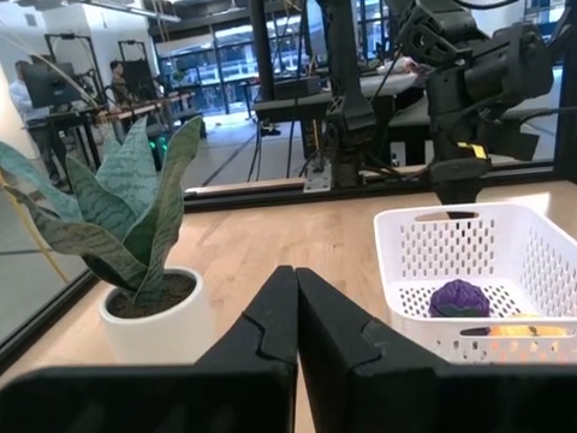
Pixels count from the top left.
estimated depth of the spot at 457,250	42.4 centimetres
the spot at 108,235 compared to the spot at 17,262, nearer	the spot at 108,235
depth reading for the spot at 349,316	7.5 centimetres
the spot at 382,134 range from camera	100.2 centimetres
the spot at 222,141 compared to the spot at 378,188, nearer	the spot at 378,188
